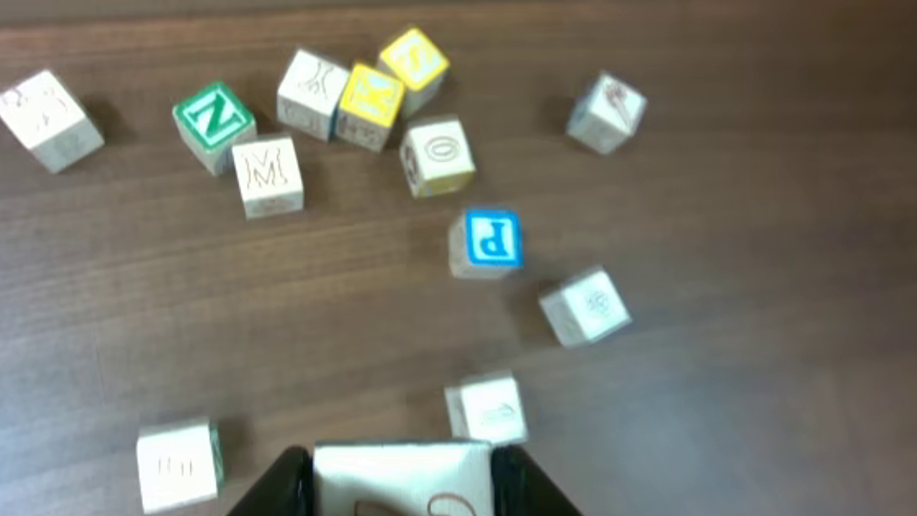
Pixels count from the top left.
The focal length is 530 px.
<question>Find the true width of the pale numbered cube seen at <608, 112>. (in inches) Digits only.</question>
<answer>1.5</answer>
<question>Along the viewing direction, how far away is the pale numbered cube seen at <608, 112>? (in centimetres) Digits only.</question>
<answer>31.5</answer>
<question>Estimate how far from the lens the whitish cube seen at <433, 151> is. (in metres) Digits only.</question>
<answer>0.285</answer>
